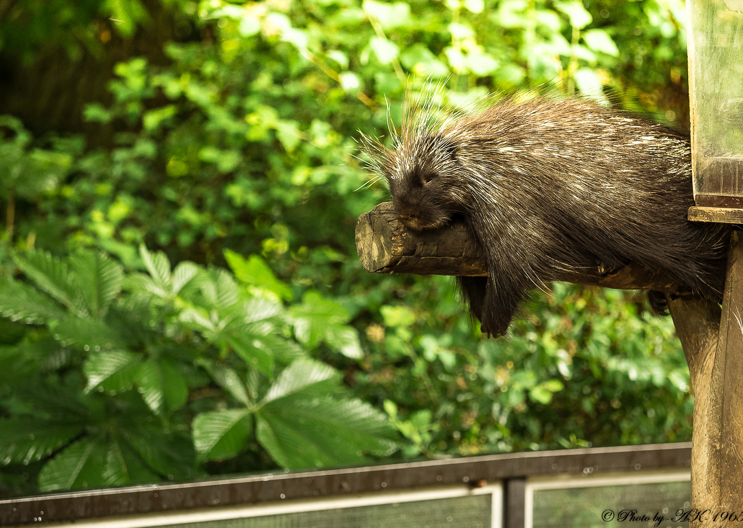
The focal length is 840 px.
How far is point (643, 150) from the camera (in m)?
1.38
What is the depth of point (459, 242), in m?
1.36
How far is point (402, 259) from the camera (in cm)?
133.9
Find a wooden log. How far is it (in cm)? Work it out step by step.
Location: (465, 255)
Edges: (356, 237), (677, 287)
Size in the image = √((677 − 356)² + (287 − 237)²) = 325 px
Physical size ≈ 53.0 cm
Depth = focal length × physical size ÷ size in the image = 840 × 53.0 ÷ 325 = 137.0 cm
